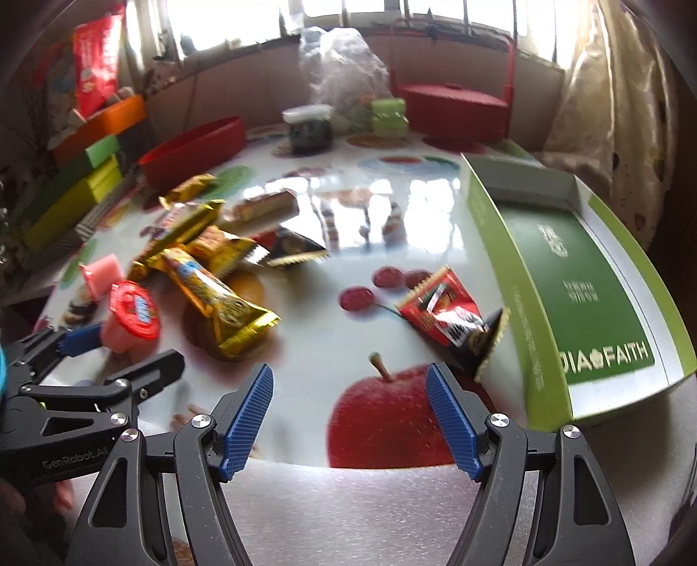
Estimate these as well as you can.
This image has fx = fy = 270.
The Euclidean distance from the spot at (188, 139) to the red snack packet at (444, 309) measures 24.1 inches.
Between the red snack packet at (444, 309) and the spot at (188, 139), the one more in the foreground is the red snack packet at (444, 309).
Between the spot at (347, 354) and the spot at (388, 503), the object deeper in the scene is the spot at (347, 354).
The spot at (329, 343) lies at roughly 5.7 inches from the camera.
In this image, the depth of the spot at (218, 307) is roughly 5.5 inches.
